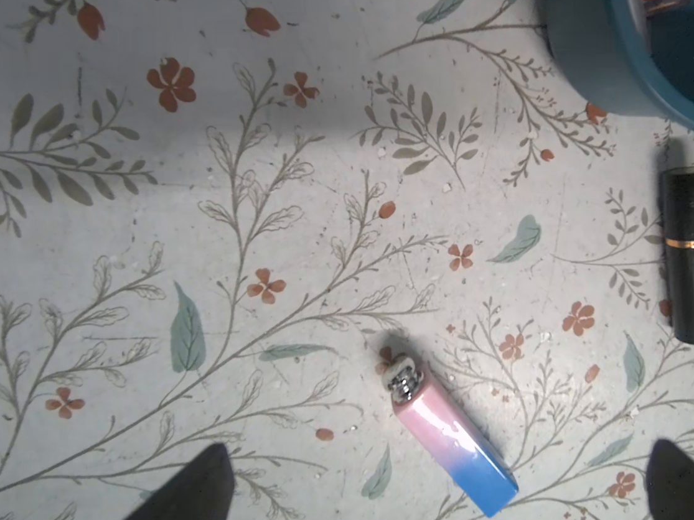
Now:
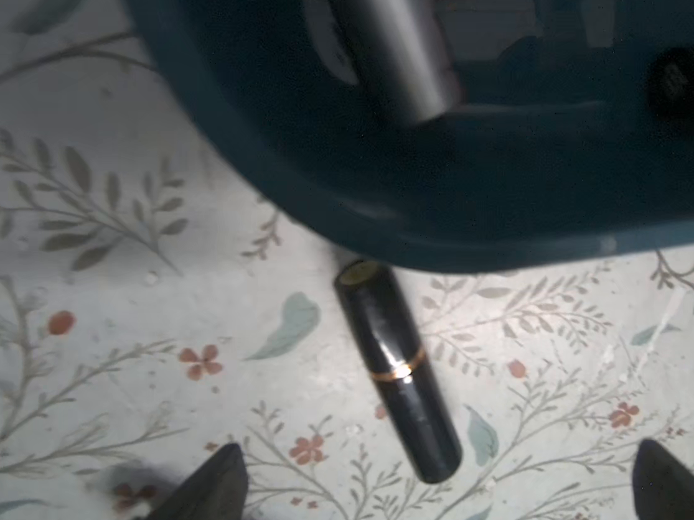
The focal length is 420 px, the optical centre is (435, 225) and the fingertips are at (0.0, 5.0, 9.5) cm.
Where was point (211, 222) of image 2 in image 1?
[490, 154]
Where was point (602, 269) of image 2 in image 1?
out of view
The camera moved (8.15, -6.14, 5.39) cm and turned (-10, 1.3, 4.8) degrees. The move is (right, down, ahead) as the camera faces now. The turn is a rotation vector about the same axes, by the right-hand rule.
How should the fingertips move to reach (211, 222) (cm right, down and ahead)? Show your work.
In image 1: (490, 154)
Lens distortion: small
With the camera's turn undone = (490, 154) rotated by (10, -1.3, -4.8) degrees = (473, 72)
Shift in x = 473 - 211 = 262 px
Pixels from centre = 473 - 435 = 38 px
Depth = (focal length * move right - pixels from centre * move ahead) / shift = (420 * 8.15 - 38 * 5.39) / 262 = (3423 - 204.82) / 262 = 3218.18 / 262 = 12.3 cm
Right of the camera = (x - centre x) * depth / focal length = (211 - 435) * 12.3 / 420 = -6.6 cm
Down from the camera = (y - centre y) * depth / focal length = (222 - 225) * 12.3 / 420 = -0.1 cm
Offset = (right, down, depth) - fingertips = (-6.6, -0.1, 12.3) - (0.0, 5.0, 9.5) = (-6.6, -5.1, 2.8) cm
Between the fingers? no
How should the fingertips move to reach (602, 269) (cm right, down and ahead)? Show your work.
In image 1: out of view, so can't triangulate
Estimated depth ~ 16.0 cm
Right of the camera = (x - centre x) * depth / focal length = (602 - 435) * 16.0 / 420 = 6.4 cm
Down from the camera = (y - centre y) * depth / focal length = (269 - 225) * 16.0 / 420 = 1.7 cm
Offset = (right, down, depth) - fingertips = (6.4, 1.7, 16.0) - (0.0, 5.0, 9.5) = (6.4, -3.3, 6.5) cm
Between the fingers? no
